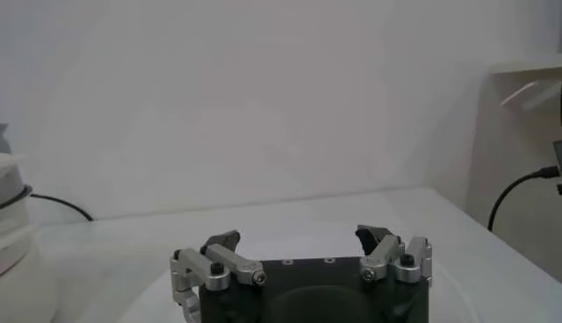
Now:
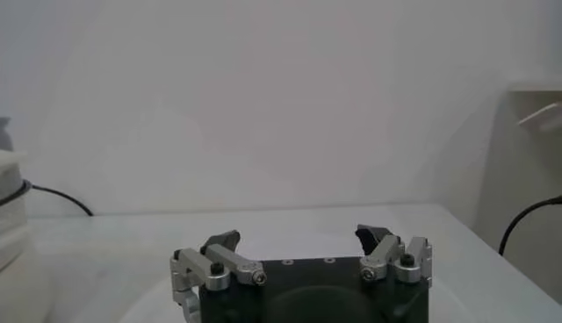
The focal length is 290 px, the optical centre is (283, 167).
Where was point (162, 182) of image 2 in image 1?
[158, 183]
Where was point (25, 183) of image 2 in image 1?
[26, 187]
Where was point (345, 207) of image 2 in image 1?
[339, 196]
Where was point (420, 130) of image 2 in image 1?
[407, 116]
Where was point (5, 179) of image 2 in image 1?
[6, 182]
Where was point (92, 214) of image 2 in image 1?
[92, 219]
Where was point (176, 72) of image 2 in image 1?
[165, 74]
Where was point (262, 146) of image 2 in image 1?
[254, 141]
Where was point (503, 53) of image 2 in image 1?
[483, 37]
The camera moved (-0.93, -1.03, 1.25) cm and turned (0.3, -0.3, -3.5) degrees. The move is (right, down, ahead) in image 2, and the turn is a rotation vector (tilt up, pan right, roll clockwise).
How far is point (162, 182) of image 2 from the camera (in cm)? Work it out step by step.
In image 1: (158, 183)
Lens distortion: small
Without the rotation = (158, 183) rotated by (-0.3, 0.3, 3.5) degrees = (159, 177)
Parallax in y = 177 - 182 = -5 px, too small to triangulate
Depth ≈ 59.2 cm
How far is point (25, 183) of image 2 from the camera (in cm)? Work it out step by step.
In image 1: (26, 187)
Lens distortion: small
Without the rotation = (26, 187) rotated by (-0.3, 0.3, 3.5) degrees = (28, 173)
Parallax in y = 173 - 183 = -10 px
Pixels from centre = 173 - 167 = 6 px
Depth = (focal length × move down - pixels from centre × move ahead) / parallax = (290 × (-1.03) - 6 × 1.25) / (-10) = (-298.7 - 7.5) / (-10) = -306.2 / (-10) = 30.6 cm
